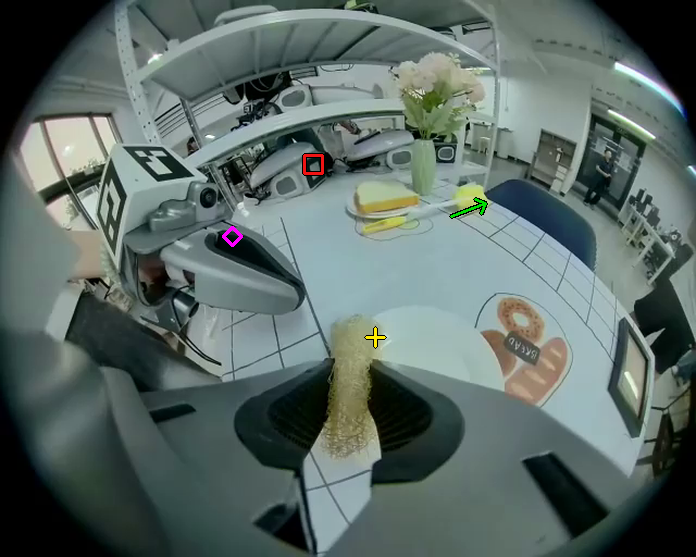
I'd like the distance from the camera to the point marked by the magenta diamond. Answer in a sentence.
It's roughly 12.2 cm from the lens.

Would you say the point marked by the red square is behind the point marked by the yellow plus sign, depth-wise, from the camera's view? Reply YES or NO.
YES

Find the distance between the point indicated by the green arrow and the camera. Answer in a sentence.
I'd estimate 26.7 cm.

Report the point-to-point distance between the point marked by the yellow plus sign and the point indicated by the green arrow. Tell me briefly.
Roughly 36.3 cm.

